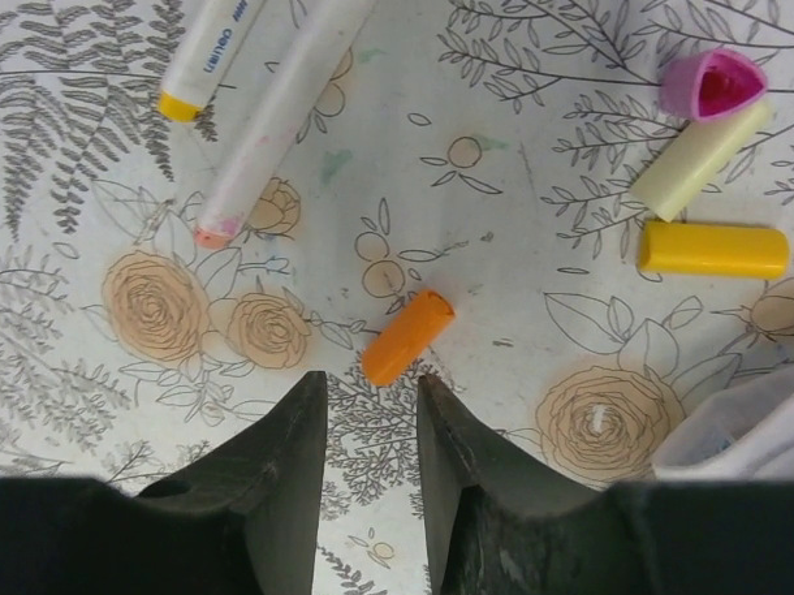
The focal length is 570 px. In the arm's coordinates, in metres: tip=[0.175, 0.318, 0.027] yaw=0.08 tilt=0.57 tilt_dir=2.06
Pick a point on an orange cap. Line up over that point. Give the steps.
Orange cap: at (406, 336)
Where the gripper would land: (387, 356)
Offset right in the picture: about 0.006 m
Offset up in the picture: about 0.007 m
Picture right, in the arm's axes = (cos(yaw), sin(yaw)) = (cos(0.08), sin(0.08)) = (0.997, 0.080)
Picture up, in the arm's axes = (-sin(yaw), cos(yaw)) = (-0.080, 0.997)
Move = offset right * picture right + offset up * picture up = 0.006 * (0.997, 0.080) + 0.007 * (-0.080, 0.997) = (0.005, 0.007) m
Goal = tip + move = (0.175, 0.318) + (0.005, 0.007) = (0.180, 0.325) m
Length of the move = sqrt(0.005^2 + 0.007^2) = 0.009 m
Lined up before moving (within 0.02 m)? 0.009 < 0.02, so yes
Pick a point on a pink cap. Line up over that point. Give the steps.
Pink cap: at (711, 83)
Where the gripper would land: (387, 356)
Offset right in the picture: about 0.068 m
Offset up in the picture: about 0.074 m
Picture right, in the arm's axes = (cos(yaw), sin(yaw)) = (cos(0.08), sin(0.08)) = (0.997, 0.080)
Picture up, in the arm's axes = (-sin(yaw), cos(yaw)) = (-0.080, 0.997)
Move = offset right * picture right + offset up * picture up = 0.068 * (0.997, 0.080) + 0.074 * (-0.080, 0.997) = (0.062, 0.079) m
Goal = tip + move = (0.175, 0.318) + (0.062, 0.079) = (0.237, 0.397) m
Length of the move = sqrt(0.062^2 + 0.079^2) = 0.100 m
Lined up before moving (within 0.02 m)? 0.100 >= 0.02, so no
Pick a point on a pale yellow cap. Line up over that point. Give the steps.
Pale yellow cap: at (700, 159)
Where the gripper would land: (387, 356)
Offset right in the picture: about 0.073 m
Offset up in the picture: about 0.058 m
Picture right, in the arm's axes = (cos(yaw), sin(yaw)) = (cos(0.08), sin(0.08)) = (0.997, 0.080)
Picture up, in the arm's axes = (-sin(yaw), cos(yaw)) = (-0.080, 0.997)
Move = offset right * picture right + offset up * picture up = 0.073 * (0.997, 0.080) + 0.058 * (-0.080, 0.997) = (0.068, 0.064) m
Goal = tip + move = (0.175, 0.318) + (0.068, 0.064) = (0.243, 0.382) m
Length of the move = sqrt(0.068^2 + 0.064^2) = 0.093 m
Lined up before moving (within 0.02 m)? 0.093 >= 0.02, so no
